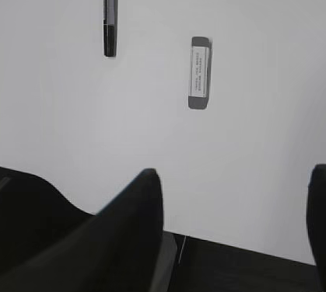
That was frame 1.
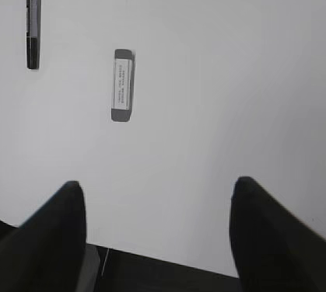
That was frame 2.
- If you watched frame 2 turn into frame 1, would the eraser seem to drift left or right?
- Right
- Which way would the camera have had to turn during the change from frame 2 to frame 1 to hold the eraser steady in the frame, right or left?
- Right
